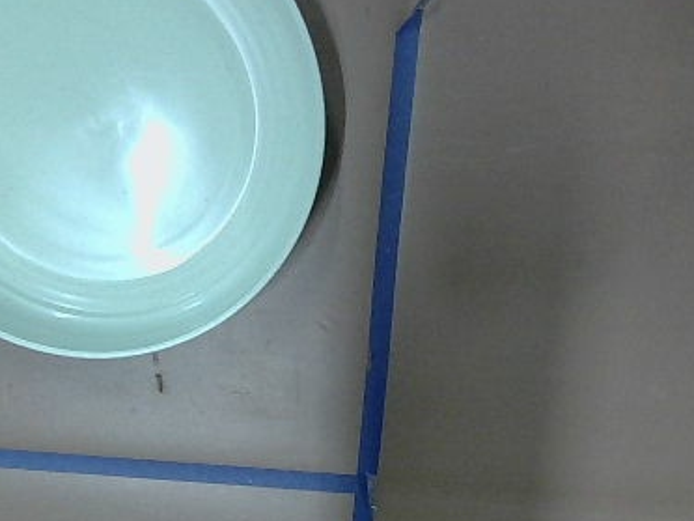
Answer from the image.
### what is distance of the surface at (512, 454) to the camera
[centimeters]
40.9 cm

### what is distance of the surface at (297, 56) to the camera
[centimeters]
36.8 cm

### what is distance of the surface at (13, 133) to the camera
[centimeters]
38.2 cm

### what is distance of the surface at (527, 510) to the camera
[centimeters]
41.4 cm

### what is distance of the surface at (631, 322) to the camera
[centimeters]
39.6 cm

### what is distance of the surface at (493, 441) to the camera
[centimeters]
40.8 cm

